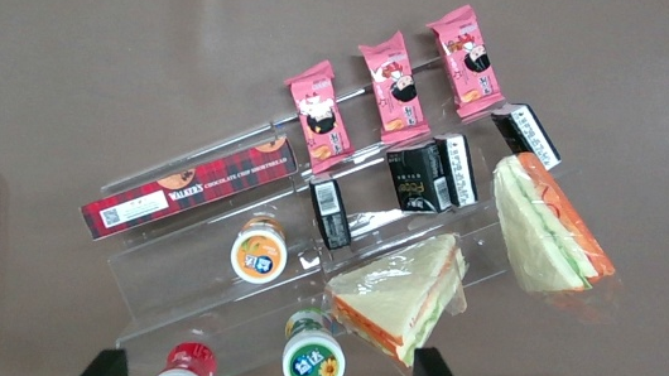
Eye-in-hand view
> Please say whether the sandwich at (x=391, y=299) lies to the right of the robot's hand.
Yes.
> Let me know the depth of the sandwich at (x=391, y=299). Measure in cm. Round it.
43 cm.
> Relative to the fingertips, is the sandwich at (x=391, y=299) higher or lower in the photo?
Higher.
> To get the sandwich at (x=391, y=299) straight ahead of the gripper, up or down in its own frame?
Down.
